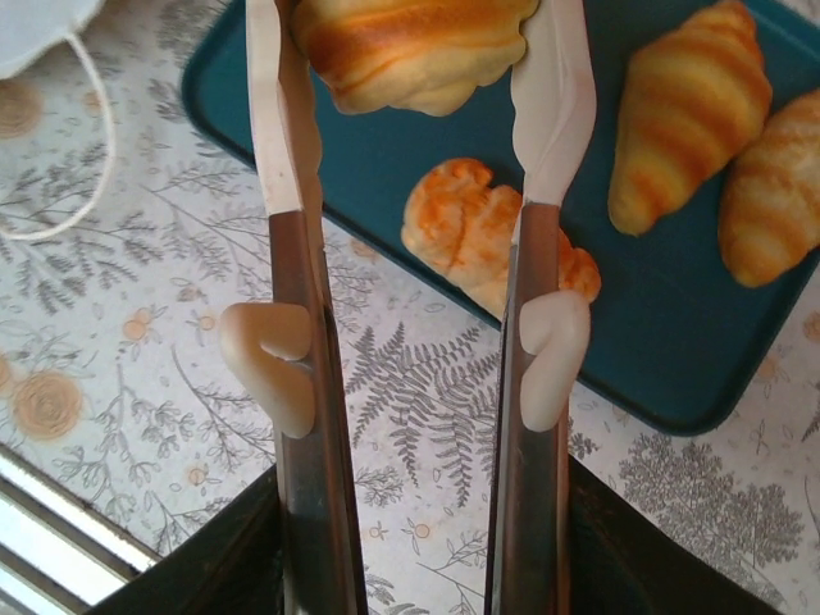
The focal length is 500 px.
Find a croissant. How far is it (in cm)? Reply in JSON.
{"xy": [696, 101], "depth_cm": 26.2}
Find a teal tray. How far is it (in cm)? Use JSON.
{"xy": [682, 336], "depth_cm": 30.1}
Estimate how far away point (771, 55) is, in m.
0.316
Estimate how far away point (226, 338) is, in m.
0.068
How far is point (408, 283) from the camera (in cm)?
30.0
